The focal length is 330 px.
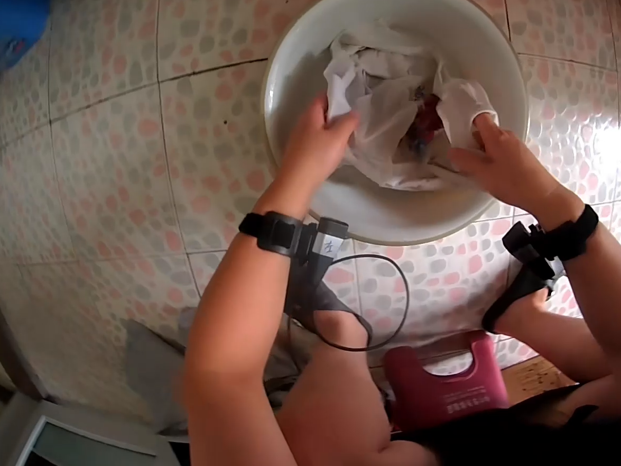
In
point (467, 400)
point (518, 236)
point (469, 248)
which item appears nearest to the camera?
point (518, 236)

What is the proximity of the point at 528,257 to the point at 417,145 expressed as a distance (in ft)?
0.728

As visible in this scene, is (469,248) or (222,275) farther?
(469,248)

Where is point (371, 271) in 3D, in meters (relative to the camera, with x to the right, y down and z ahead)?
(0.106, 0.068, 0.557)

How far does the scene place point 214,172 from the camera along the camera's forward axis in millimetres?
505

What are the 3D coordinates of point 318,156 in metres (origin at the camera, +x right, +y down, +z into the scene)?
(0.006, -0.072, 0.304)

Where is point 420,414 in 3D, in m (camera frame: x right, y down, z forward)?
(0.172, 0.313, 0.468)

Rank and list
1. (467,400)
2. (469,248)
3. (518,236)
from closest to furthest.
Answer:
1. (518,236)
2. (467,400)
3. (469,248)

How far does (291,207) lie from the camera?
0.299 m

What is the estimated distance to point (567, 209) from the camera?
0.228 m

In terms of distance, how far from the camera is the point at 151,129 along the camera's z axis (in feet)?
1.589

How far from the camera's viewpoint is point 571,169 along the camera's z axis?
0.474m

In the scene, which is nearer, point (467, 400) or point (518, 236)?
point (518, 236)

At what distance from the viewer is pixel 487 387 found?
0.464 meters

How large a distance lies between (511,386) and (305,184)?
668mm

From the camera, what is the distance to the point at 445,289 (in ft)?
1.860

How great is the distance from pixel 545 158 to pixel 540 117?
0.267 feet

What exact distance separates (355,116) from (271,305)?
22.3 cm

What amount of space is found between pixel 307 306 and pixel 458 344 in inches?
13.76

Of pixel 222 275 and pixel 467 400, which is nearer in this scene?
pixel 222 275

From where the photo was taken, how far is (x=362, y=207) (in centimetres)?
44.1

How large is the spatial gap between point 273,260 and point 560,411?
40.0 cm

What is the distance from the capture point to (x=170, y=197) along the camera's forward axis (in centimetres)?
52.6
